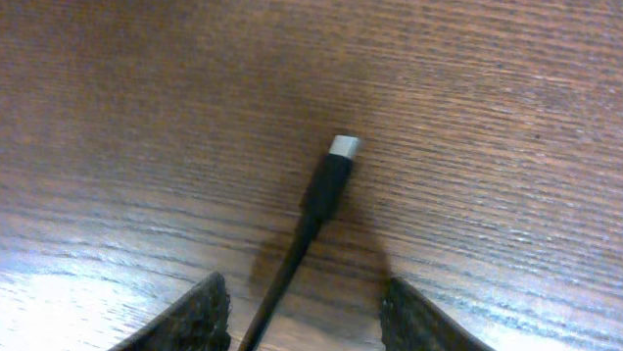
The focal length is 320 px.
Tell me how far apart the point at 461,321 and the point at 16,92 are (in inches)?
7.04

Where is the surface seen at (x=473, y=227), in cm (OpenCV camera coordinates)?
(5.1, 1.6, 9.9)

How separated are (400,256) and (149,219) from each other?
8.8 cm

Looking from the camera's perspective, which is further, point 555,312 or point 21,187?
point 21,187

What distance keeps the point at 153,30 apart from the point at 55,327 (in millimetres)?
118

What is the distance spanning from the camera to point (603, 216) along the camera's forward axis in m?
0.09

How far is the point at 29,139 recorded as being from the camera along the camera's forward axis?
4.68 inches

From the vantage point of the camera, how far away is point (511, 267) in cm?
9.8

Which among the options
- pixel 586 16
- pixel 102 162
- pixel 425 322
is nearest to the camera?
pixel 425 322

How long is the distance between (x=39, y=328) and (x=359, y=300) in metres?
0.12

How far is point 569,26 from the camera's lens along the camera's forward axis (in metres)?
0.09

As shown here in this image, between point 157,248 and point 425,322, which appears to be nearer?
point 425,322

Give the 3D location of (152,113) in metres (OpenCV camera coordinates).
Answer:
(-0.057, -0.022, 0.112)

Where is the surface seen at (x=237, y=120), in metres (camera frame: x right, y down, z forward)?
(-0.025, -0.019, 0.108)

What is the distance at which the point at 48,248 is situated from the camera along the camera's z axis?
0.12 m

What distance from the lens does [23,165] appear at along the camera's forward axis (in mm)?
120

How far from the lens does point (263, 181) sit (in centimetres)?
10.8

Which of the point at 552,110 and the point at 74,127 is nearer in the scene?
the point at 552,110

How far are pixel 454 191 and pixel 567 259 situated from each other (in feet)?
0.13

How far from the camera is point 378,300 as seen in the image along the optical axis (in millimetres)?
104

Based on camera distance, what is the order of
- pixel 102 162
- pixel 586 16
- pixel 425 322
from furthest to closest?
pixel 102 162 → pixel 586 16 → pixel 425 322

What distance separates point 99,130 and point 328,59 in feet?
0.28

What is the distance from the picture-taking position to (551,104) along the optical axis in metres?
0.10
